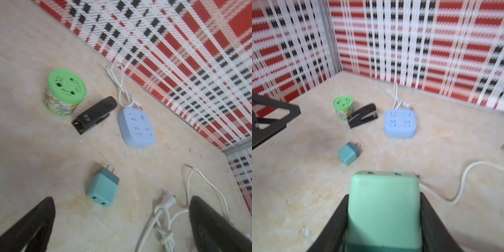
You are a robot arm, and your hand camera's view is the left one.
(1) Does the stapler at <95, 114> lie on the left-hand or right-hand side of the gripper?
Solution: left
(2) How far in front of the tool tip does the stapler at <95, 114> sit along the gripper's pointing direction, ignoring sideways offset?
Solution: 195 millimetres
